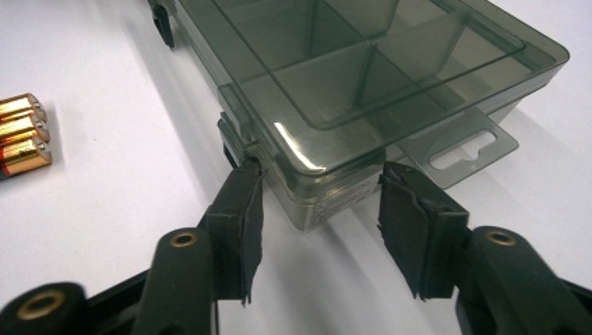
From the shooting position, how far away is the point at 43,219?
4.96 inches

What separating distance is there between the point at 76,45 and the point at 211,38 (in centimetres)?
12.6

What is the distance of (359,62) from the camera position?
0.413ft

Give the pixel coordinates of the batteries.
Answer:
(21, 137)

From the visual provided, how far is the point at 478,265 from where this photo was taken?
0.06 m

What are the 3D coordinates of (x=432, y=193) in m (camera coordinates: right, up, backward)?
(0.034, -0.006, -0.076)

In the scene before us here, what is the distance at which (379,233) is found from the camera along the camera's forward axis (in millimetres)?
130

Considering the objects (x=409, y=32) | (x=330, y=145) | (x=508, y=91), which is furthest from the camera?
(x=409, y=32)

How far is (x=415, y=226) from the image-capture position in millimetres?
74

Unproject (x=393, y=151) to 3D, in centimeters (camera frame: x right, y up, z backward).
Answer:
(3.3, 0.5, -10.3)

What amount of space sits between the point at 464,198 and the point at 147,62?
19.1 cm

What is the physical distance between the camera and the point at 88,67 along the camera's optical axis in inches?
7.01

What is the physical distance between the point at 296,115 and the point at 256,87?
0.02 metres

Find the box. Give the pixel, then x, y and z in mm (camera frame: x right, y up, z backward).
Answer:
(363, 69), at (28, 40, -123)

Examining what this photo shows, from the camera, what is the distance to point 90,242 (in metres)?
0.12

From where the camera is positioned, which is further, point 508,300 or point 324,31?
point 324,31

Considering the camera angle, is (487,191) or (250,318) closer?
(250,318)

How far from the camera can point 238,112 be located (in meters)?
0.11
